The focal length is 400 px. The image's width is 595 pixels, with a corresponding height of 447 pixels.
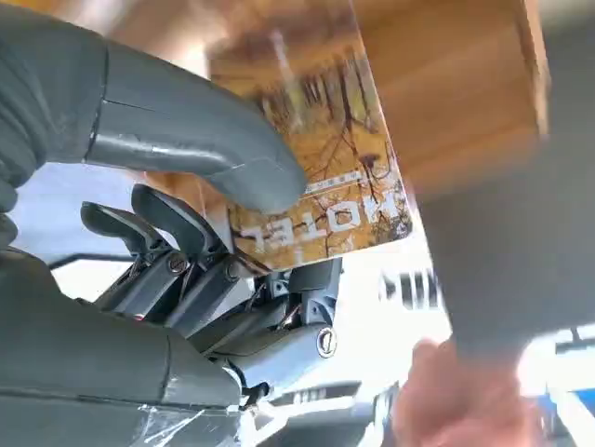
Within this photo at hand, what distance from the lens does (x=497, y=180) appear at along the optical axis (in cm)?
28.0

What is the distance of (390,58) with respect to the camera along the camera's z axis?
20.3 cm

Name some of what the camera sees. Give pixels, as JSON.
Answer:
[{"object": "yellow-brown card", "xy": [321, 158]}]

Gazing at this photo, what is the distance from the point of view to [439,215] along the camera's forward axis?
0.288 meters

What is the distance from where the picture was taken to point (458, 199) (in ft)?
0.937
